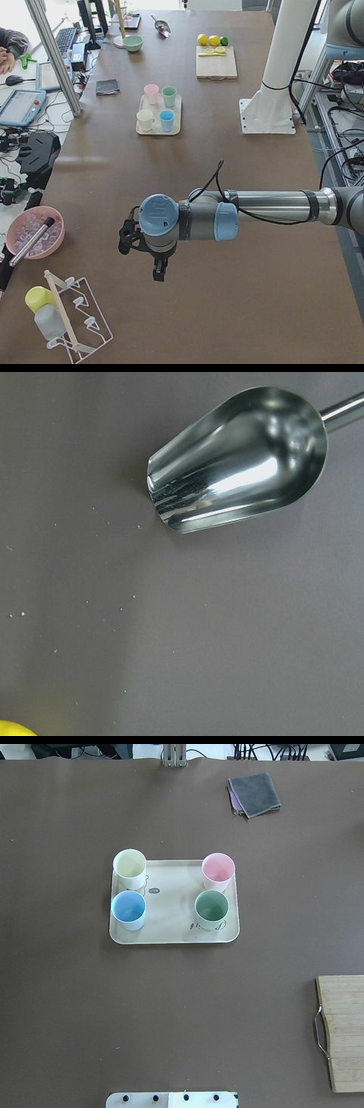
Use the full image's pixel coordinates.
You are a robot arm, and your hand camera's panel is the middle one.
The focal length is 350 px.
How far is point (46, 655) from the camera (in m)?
0.32
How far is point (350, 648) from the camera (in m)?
0.32
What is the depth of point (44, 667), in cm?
32.2
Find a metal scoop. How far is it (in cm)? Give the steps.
Pixel: (242, 460)
Edge pixels: (254, 388), (315, 481)
Size in the image = √((315 - 254)² + (481 - 388)²) = 111 px
True size ≈ 8.7 cm
Distance from the camera = focal length × true size / size in the image = 350 × 8.7 / 111 = 27.4 cm
